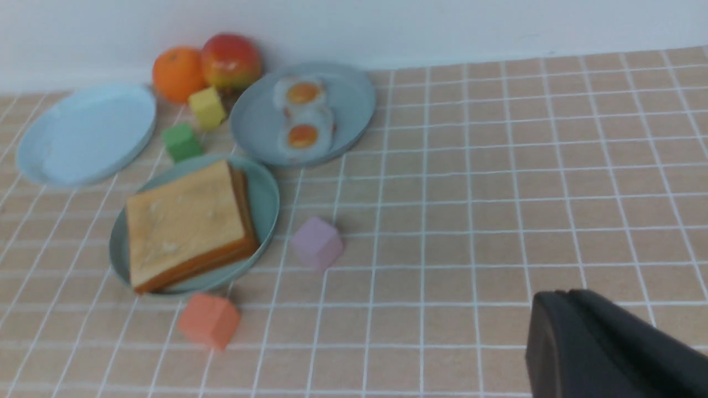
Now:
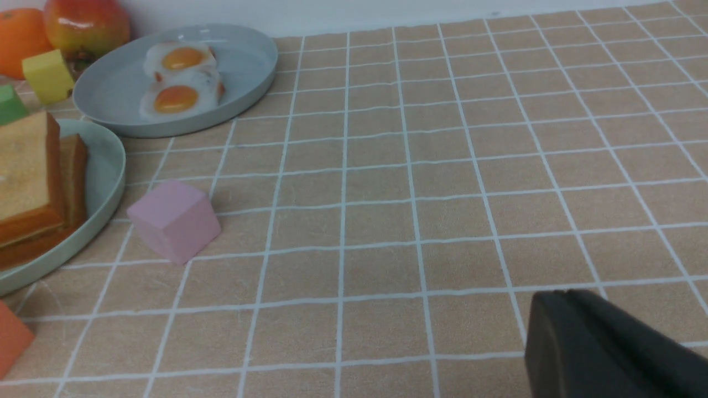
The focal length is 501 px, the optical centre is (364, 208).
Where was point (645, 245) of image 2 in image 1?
[626, 280]
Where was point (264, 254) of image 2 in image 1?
[372, 268]
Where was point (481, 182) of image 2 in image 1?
[521, 220]
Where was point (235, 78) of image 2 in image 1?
[342, 114]
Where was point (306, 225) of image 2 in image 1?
[399, 248]
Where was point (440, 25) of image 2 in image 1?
[504, 63]
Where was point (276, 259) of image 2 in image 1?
[380, 273]
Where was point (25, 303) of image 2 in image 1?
[230, 294]
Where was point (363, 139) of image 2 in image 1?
[437, 176]
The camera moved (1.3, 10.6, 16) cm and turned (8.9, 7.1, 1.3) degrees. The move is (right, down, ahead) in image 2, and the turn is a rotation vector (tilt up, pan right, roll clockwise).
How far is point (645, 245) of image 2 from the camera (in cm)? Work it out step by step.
Same point in image 1: (626, 280)
Lens distortion: small
Corrected for the turn = (626, 280) rotated by (-8.9, -7.1, -1.3) degrees = (561, 350)
Shift in y = 350 - 245 = 105 px
Pixels from centre = 350 - 208 = 142 px
Depth = (focal length × move down - pixels from centre × move ahead) / shift = (501 × 10.6 - 142 × 16) / 105 = (5310.6 - 2272) / 105 = 3038.6 / 105 = 28.9 cm
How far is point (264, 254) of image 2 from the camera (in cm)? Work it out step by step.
Same point in image 1: (372, 268)
Lens distortion: small
Corrected for the turn = (372, 268) rotated by (-8.9, -7.1, -1.3) degrees = (311, 350)
Shift in y = 350 - 254 = 96 px
Pixels from centre = 350 - 208 = 142 px
Depth = (focal length × move down - pixels from centre × move ahead) / shift = (501 × 10.6 - 142 × 16) / 96 = (5310.6 - 2272) / 96 = 3038.6 / 96 = 31.7 cm
